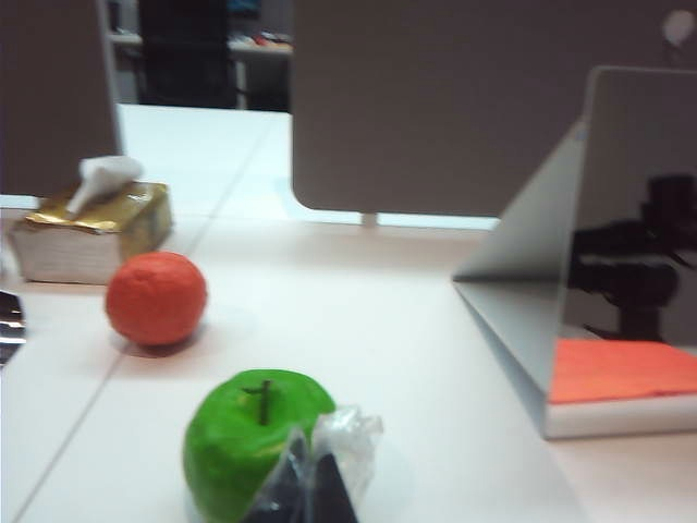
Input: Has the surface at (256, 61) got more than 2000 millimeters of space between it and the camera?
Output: Yep
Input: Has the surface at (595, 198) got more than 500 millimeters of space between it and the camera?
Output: Nope
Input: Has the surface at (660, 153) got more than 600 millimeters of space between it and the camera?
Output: Nope
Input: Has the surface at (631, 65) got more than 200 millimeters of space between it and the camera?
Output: Yep
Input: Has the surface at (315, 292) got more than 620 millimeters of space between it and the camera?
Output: Nope
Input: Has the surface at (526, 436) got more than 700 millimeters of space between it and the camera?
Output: Nope
